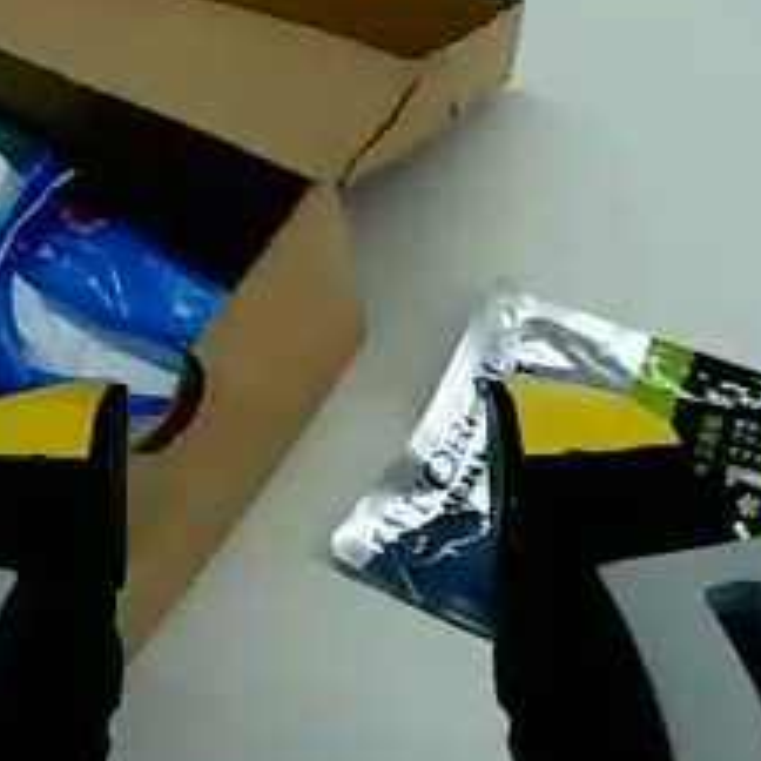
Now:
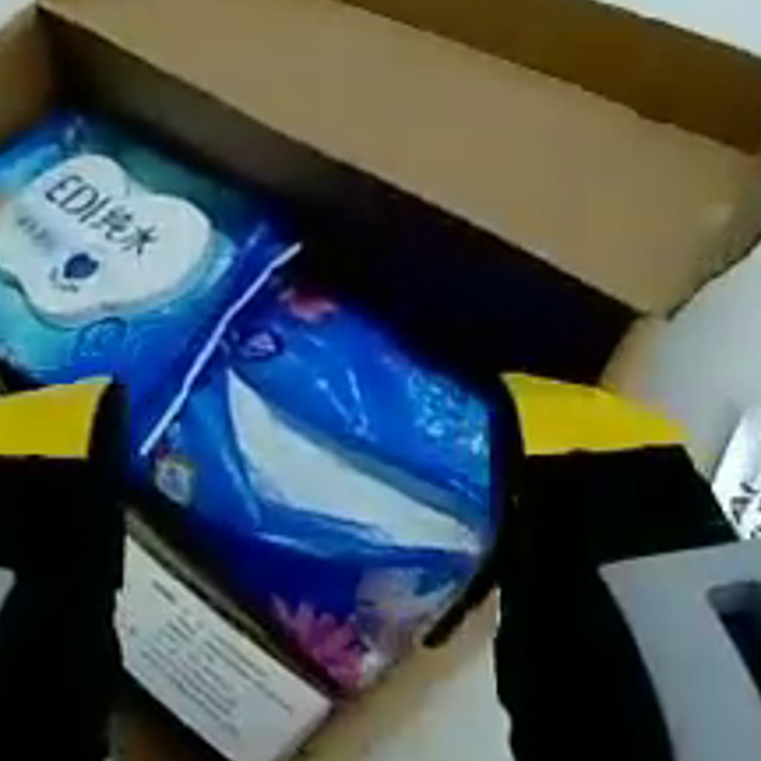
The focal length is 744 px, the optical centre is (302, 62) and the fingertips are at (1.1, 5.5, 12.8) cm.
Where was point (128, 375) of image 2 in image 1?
out of view
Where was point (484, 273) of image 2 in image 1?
[205, 169]
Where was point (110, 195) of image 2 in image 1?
out of view
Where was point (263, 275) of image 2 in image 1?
[43, 196]
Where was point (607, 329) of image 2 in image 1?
[289, 200]
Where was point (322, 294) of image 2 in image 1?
[98, 213]
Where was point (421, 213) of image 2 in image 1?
[172, 132]
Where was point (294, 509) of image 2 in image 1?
[58, 375]
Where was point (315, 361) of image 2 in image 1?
[87, 264]
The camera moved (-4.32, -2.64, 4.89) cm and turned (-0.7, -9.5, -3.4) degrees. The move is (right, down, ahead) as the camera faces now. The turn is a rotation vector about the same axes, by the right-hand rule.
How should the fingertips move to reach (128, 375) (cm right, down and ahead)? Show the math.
In image 1: out of view, so can't triangulate
Depth by eye ≈ 22.0 cm
Right of the camera ≈ -5.6 cm
Down from the camera ≈ 10.1 cm
Offset = (right, down, depth) − fingertips = (-5.6, 10.1, 22.0) − (1.1, 5.5, 12.8) = (-6.7, 4.6, 9.2) cm
Between the fingers? no
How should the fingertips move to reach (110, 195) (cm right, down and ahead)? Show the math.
In image 1: out of view, so can't triangulate
Depth by eye ≈ 30.0 cm
Right of the camera ≈ -8.0 cm
Down from the camera ≈ 5.6 cm
Offset = (right, down, depth) − fingertips = (-8.0, 5.6, 30.0) − (1.1, 5.5, 12.8) = (-9.1, 0.1, 17.2) cm
Between the fingers? no
